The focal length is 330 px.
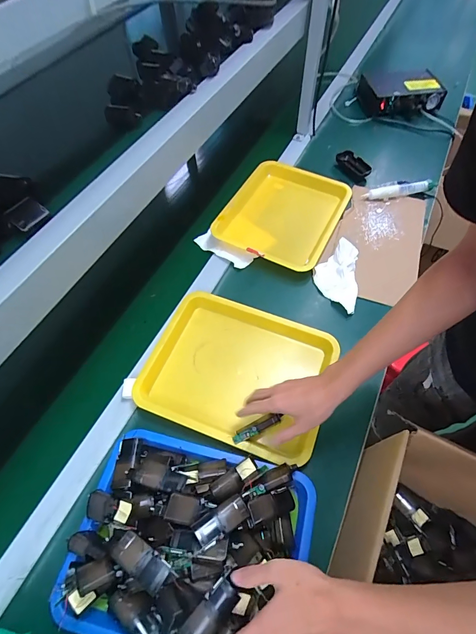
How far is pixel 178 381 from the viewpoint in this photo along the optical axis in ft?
2.032

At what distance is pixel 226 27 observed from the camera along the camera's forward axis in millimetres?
647

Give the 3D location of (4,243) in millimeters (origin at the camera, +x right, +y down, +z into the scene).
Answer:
(-285, -89, 416)

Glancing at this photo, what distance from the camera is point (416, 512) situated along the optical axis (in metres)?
0.592

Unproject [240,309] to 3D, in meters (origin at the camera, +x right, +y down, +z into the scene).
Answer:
(0.006, -0.013, 0.685)

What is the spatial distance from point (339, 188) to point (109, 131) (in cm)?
56.9

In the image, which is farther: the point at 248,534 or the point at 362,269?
the point at 362,269

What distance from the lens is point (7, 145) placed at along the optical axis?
27.47 inches

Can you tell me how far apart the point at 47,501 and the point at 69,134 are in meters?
0.695

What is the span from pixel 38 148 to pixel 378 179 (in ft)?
2.750

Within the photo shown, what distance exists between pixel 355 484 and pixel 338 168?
81.4 centimetres

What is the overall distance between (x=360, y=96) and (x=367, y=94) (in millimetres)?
26

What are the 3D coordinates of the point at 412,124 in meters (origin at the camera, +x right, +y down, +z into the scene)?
(0.572, -0.628, 1.084)

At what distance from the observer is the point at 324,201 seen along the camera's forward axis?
3.074 ft

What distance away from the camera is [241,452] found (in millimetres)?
529

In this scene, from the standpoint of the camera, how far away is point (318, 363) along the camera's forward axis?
63.7 cm

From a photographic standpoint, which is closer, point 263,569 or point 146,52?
point 263,569

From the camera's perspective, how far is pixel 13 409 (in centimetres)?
86.4

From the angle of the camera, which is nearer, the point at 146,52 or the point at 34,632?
the point at 34,632

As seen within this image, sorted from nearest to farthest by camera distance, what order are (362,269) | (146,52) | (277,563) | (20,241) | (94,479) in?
(277,563)
(20,241)
(94,479)
(146,52)
(362,269)

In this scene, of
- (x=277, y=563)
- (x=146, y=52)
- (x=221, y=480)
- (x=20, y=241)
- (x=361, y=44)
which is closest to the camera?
(x=277, y=563)

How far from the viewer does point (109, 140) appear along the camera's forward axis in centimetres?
76.1

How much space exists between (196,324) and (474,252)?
474mm
